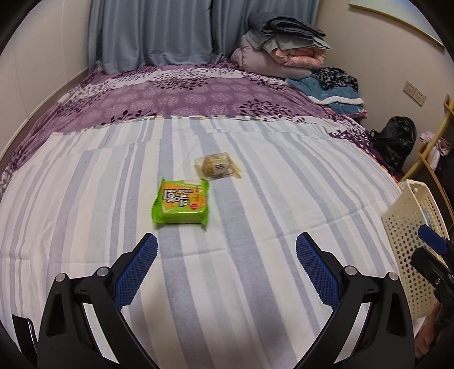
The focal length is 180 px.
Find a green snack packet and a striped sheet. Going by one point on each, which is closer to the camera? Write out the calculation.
Green snack packet: pixel (180, 201), depth: about 21.2 cm
Striped sheet: pixel (226, 295), depth: about 16.5 cm
Depths: 16.5 < 21.2
Closer to the camera: striped sheet
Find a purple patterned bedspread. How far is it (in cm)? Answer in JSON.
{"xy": [220, 88], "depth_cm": 76.1}
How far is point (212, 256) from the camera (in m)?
0.194
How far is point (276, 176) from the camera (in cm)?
30.1
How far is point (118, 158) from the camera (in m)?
0.297
